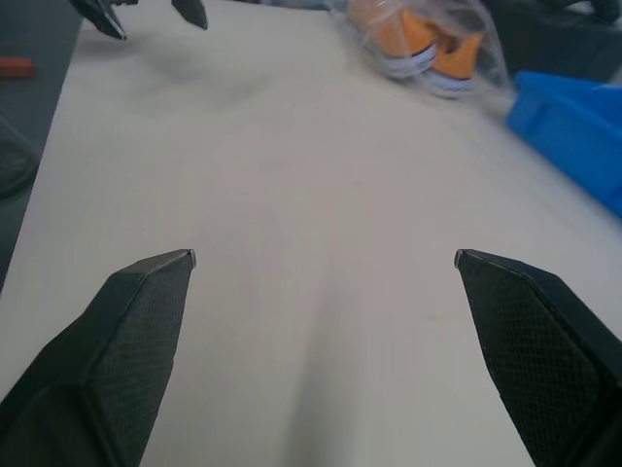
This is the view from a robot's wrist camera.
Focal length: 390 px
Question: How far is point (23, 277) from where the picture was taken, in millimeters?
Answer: 180

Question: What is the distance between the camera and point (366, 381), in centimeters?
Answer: 17.3

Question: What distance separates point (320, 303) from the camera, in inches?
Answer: 7.9

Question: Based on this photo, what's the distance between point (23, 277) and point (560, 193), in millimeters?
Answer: 419

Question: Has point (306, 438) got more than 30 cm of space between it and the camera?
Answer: No

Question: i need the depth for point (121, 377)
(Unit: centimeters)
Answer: 6.2

